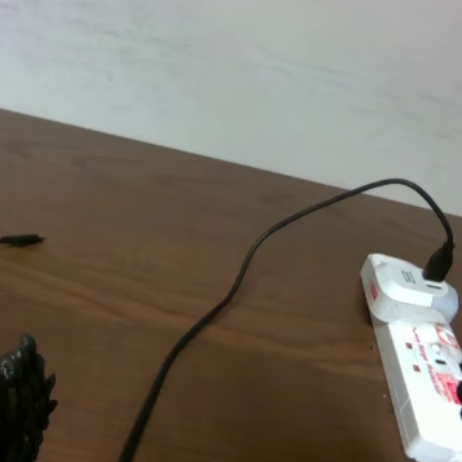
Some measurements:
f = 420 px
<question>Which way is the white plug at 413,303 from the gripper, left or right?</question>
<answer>right</answer>
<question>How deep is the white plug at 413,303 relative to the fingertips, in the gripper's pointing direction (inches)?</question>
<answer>approximately 8.4 inches</answer>
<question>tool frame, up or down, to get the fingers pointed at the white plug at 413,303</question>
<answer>down</answer>
